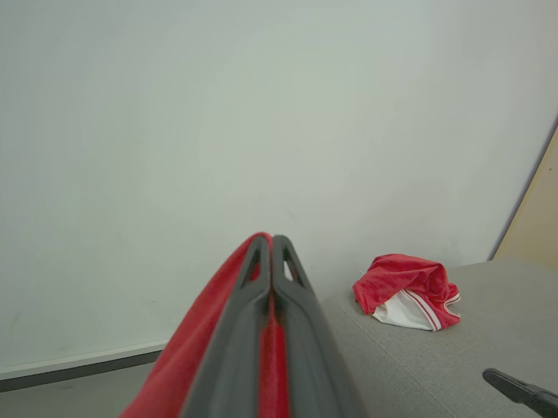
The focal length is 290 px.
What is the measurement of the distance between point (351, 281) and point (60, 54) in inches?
41.09

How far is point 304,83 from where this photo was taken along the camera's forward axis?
0.70m

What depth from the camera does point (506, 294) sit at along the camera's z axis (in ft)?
2.45

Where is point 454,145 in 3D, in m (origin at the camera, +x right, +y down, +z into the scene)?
(0.641, -0.232, 1.066)

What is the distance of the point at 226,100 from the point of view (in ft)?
2.04

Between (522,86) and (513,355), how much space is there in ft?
3.61

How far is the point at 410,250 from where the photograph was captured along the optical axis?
3.903 feet

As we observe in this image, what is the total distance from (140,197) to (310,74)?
48.9 cm

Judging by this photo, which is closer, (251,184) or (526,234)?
(251,184)

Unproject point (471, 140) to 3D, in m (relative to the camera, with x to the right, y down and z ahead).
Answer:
(0.726, -0.260, 1.102)

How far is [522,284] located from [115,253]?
1086 mm

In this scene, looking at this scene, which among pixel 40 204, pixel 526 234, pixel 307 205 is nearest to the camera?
pixel 40 204

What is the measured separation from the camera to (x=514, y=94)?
113.3cm

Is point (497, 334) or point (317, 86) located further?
point (317, 86)

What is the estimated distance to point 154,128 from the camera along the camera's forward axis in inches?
22.33

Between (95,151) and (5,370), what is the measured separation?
0.54 metres

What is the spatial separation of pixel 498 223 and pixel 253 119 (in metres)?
1.51

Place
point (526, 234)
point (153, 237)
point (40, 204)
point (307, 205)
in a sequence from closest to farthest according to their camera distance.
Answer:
point (40, 204) → point (153, 237) → point (307, 205) → point (526, 234)

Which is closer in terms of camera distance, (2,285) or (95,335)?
(2,285)

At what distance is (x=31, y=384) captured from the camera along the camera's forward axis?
600mm

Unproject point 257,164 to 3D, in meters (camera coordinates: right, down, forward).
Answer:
(-0.053, -0.111, 0.709)

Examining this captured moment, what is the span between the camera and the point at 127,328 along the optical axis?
2.247 feet

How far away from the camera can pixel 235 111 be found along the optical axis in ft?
2.10
